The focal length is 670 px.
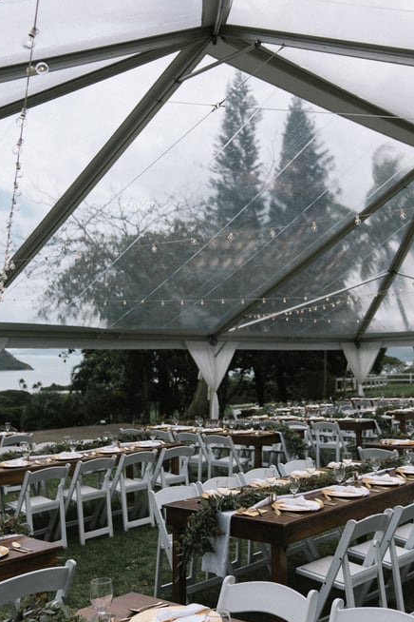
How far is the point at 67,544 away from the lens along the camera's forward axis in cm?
715

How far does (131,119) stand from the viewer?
29.9 ft

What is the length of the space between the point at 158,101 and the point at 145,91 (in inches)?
9.4

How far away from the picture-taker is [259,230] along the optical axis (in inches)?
484

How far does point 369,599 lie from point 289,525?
153 centimetres

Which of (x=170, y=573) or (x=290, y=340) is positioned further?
(x=290, y=340)

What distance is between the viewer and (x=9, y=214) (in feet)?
33.2

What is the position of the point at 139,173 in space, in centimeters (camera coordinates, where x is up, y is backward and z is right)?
(209, -1018, -103)

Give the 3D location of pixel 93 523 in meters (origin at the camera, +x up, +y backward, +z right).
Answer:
(-2.33, -7.54, -1.25)

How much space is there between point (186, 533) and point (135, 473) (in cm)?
498

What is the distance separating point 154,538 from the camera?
7.19m

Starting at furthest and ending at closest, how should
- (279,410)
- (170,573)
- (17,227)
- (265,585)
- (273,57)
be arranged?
(279,410) → (17,227) → (273,57) → (170,573) → (265,585)

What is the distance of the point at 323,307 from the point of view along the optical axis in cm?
1678

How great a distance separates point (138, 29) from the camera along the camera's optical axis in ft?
22.7

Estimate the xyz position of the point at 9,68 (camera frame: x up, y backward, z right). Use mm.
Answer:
(2358, -6466, -1923)

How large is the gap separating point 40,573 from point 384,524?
86.7 inches

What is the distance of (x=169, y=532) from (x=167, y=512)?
184cm

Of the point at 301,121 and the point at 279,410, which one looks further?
the point at 279,410

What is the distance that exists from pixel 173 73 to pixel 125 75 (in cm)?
63

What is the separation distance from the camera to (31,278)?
1174 centimetres

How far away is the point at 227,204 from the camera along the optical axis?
36.9 feet

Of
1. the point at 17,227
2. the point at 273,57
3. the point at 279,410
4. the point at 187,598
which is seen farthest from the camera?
the point at 279,410

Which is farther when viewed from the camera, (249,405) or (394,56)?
(249,405)
